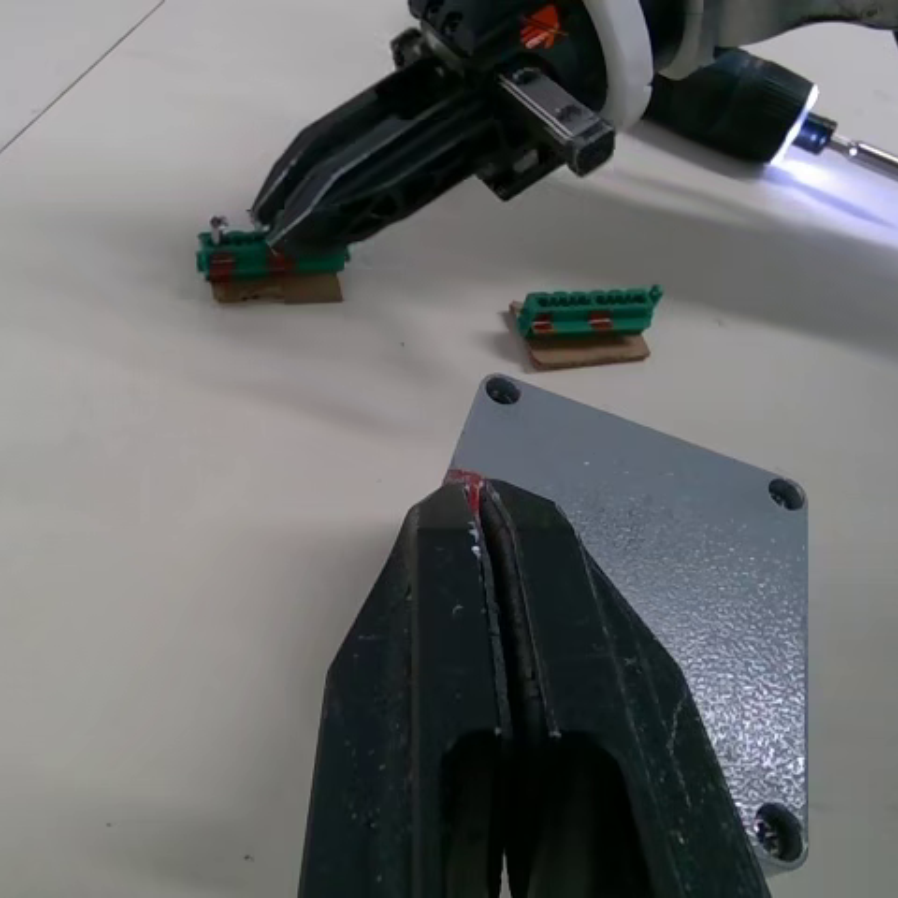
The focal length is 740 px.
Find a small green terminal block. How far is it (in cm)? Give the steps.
Pixel: (593, 313)
Edges: (517, 317), (653, 309)
Span in pixels = √((653 - 517)² + (317 - 309)²) = 136 px
True span ≈ 4.6 cm
Depth = focal length × true span / span in pixels = 740 × 4.6 / 136 = 25.0 cm
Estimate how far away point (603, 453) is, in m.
0.143
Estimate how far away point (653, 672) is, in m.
0.064
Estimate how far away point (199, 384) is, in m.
0.219
